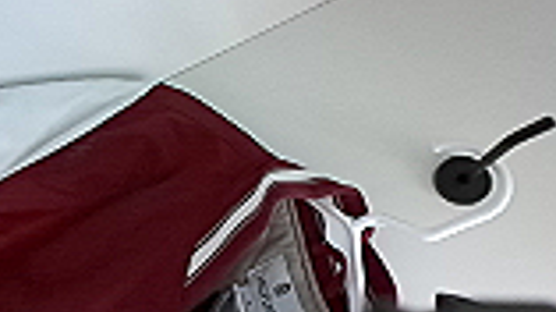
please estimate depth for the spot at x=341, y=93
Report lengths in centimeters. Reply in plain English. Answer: The camera is separated from the spot at x=341, y=93 by 33.4 cm.
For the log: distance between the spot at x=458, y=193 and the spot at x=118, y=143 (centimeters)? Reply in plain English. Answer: The distance of the spot at x=458, y=193 from the spot at x=118, y=143 is about 30.9 cm.
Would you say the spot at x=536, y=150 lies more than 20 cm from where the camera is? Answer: yes
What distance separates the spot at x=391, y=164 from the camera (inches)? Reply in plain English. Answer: Along the camera's viewing axis, the spot at x=391, y=164 is 11.9 in out.
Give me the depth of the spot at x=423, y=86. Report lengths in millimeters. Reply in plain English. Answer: The camera sees the spot at x=423, y=86 at a depth of 321 mm.
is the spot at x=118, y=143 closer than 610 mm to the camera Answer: yes
